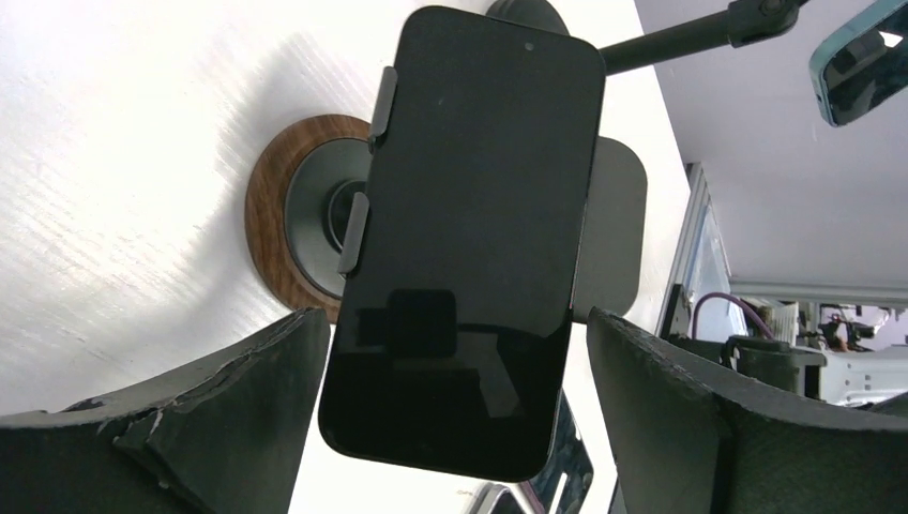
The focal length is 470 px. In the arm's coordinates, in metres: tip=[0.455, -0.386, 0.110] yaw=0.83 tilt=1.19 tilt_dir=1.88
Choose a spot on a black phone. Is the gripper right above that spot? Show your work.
Black phone: pixel (471, 236)
Going straight down, the gripper lands at: (455, 319)
Offset right in the image ~ 0.000 m
Offset up in the image ~ 0.027 m
Image right, in the arm's axes = (cos(yaw), sin(yaw)) = (cos(0.83), sin(0.83)) = (0.675, 0.738)
Image up, in the arm's axes = (-sin(yaw), cos(yaw)) = (-0.738, 0.675)
Move = offset right * image right + offset up * image up = 0.000 * (0.675, 0.738) + 0.027 * (-0.738, 0.675) = (-0.020, 0.018) m
Target = tip + move = (0.455, -0.386) + (-0.020, 0.018) = (0.435, -0.368) m
Distance to move = sqrt((-0.020)**2 + 0.018**2) = 0.027 m
Lined up (within 0.02 m)? 0.027 >= 0.02, so no
